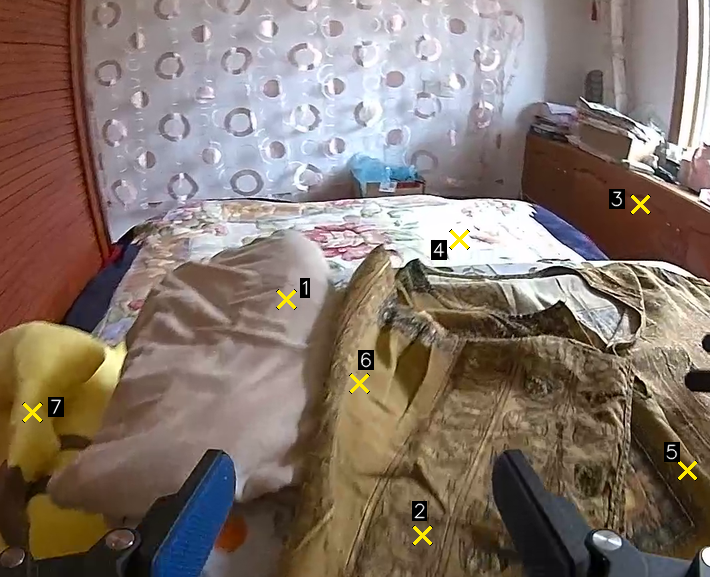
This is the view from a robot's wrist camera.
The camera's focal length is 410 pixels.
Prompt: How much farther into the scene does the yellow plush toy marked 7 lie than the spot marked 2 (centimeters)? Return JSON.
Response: {"estimate_cm": 12.2}

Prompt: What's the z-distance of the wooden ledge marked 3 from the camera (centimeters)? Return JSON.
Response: {"estimate_cm": 143.7}

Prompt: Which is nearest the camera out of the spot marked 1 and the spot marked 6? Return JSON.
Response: {"estimate": "spot marked 6"}

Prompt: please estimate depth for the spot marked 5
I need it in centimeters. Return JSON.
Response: {"estimate_cm": 16.9}

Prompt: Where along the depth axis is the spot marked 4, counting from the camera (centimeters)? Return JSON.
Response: {"estimate_cm": 116.2}

